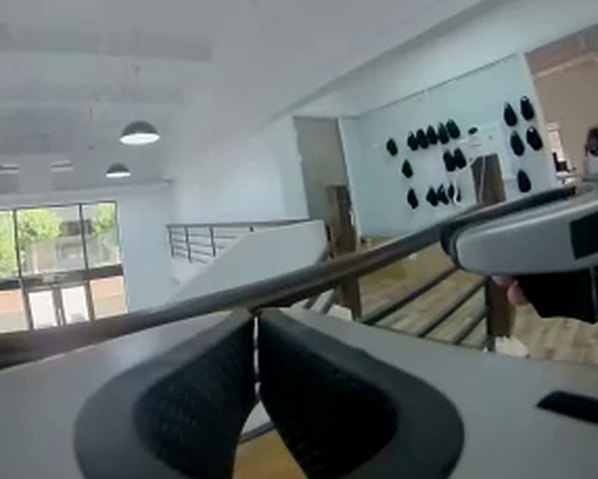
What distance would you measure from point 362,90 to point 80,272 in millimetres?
6388

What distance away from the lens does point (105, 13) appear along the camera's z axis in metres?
2.53

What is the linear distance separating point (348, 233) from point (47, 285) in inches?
248.60

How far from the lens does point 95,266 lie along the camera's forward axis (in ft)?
19.57

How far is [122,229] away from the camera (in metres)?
5.93

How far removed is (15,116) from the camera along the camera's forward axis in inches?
145.11

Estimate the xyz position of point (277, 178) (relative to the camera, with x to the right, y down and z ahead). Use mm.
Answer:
(-256, -719, 3732)

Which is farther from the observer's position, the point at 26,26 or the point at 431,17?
the point at 26,26

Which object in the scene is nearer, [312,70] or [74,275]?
[312,70]

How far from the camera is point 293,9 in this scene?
255.2cm

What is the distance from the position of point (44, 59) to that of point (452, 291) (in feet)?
18.86

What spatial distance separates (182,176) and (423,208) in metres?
4.43

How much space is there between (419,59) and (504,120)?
1228 mm

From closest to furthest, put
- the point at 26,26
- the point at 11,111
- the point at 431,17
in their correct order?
1. the point at 431,17
2. the point at 26,26
3. the point at 11,111

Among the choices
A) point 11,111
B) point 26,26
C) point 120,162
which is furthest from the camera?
point 120,162

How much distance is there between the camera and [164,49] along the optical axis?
345.3 cm

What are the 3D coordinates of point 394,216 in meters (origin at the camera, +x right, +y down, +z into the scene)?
(1.353, -0.298, 4.505)

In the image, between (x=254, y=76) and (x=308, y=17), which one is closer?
(x=308, y=17)

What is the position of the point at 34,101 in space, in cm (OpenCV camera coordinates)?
(-396.6, -188.8, 342.4)

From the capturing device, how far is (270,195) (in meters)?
3.88

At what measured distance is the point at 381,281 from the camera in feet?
14.17

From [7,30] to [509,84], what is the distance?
584.3 cm

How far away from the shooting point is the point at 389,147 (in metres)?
4.29
